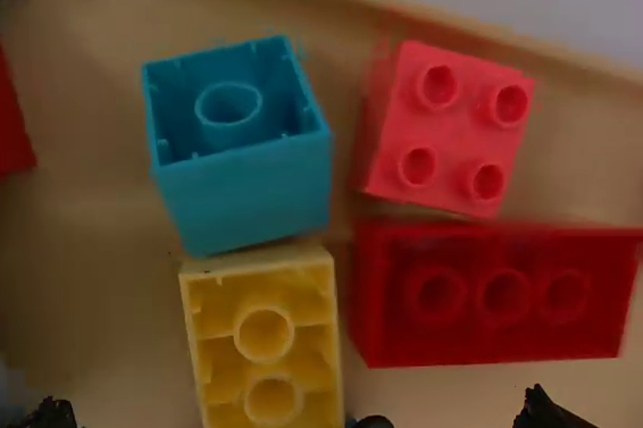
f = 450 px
Would a line sliding down from the top of the photo reach the square red block at [447, 131] before the yellow block at [262, 355]?
(1) yes
(2) no
Answer: (1)
To guard the teal block at [239, 181] against a sideways collision with the square red block at [447, 131], on which side of the teal block at [239, 181] should a bumper go, right or left?
(1) right
(2) left
Answer: (1)
Asked to hand over the left-hand one of the two as seen in the picture, which would you give, the long red block at [497, 295] or the teal block at [239, 181]?
(1) the long red block
(2) the teal block
Answer: (2)
If the long red block at [497, 295] is handed over to where the yellow block at [262, 355] sits, which way does it travel in the image, left or right?
(1) right
(2) left
Answer: (2)
With the photo rotated by one half turn, is the yellow block at [262, 355] to the right or left of the square red block at [447, 131]?
(1) right
(2) left
Answer: (1)
